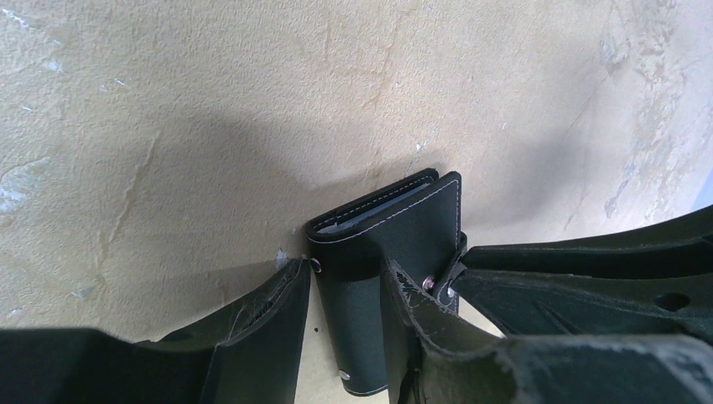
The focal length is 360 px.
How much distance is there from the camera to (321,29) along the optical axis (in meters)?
0.119

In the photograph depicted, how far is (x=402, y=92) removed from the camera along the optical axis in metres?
0.148

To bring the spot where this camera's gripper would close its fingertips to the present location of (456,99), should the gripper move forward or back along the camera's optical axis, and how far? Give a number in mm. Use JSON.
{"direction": "forward", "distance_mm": 20}

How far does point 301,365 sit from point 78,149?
0.133 meters

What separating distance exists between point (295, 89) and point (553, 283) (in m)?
0.125

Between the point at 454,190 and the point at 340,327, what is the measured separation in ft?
0.266

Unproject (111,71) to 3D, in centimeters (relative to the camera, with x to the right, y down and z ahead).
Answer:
(-6.4, -3.4, 9.2)

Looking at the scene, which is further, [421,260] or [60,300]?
[421,260]

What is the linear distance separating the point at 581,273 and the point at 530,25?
0.122 meters

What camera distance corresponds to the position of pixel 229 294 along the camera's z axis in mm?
137

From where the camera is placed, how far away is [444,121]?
169mm

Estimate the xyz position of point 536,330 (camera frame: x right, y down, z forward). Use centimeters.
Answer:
(7.4, 5.3, 15.3)

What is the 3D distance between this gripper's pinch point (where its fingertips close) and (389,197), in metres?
0.036

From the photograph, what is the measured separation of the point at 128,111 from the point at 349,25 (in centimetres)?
7.5

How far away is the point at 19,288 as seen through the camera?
0.098 m

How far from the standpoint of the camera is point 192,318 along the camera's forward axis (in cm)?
13.2

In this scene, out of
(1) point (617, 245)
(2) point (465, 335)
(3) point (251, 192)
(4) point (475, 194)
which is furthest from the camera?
(4) point (475, 194)

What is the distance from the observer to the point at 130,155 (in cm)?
10.1

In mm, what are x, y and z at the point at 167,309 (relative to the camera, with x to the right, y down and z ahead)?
(-68, 36, 125)

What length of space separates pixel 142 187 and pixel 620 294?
16.6 cm

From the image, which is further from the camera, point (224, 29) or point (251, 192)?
point (251, 192)

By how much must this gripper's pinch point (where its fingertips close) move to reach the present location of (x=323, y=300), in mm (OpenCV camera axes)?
(-9, 16, 9)

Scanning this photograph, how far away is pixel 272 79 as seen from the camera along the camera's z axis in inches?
4.58

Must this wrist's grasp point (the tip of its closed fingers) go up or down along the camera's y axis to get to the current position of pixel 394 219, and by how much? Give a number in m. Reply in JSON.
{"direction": "up", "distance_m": 0.019}

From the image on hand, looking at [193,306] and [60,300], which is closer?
[60,300]

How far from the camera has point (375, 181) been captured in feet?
0.520

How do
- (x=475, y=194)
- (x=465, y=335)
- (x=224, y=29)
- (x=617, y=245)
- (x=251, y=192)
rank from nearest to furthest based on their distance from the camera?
(x=465, y=335) < (x=224, y=29) < (x=251, y=192) < (x=617, y=245) < (x=475, y=194)
